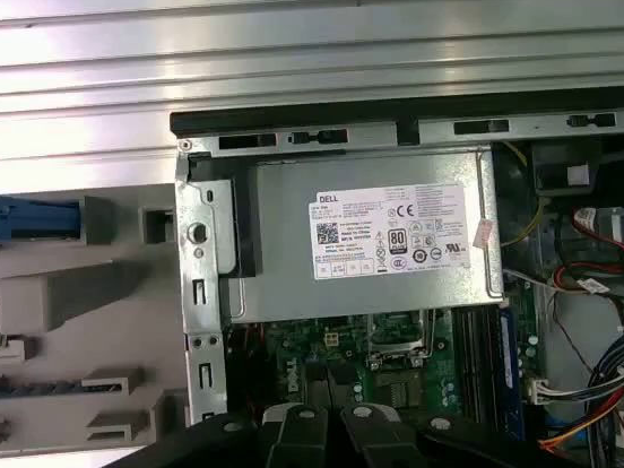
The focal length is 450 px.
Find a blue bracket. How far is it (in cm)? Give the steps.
Position in the image: (2, 217)
Edges: (11, 198), (11, 239)
Apparent span = 239 − 198 = 41 px
Physical span ≈ 2.3 cm
Depth = focal length × physical span ÷ apparent span = 450 × 2.3 ÷ 41 = 25.2 cm
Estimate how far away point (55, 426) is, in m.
0.360
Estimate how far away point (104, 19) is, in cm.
38.4
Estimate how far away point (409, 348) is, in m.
0.354
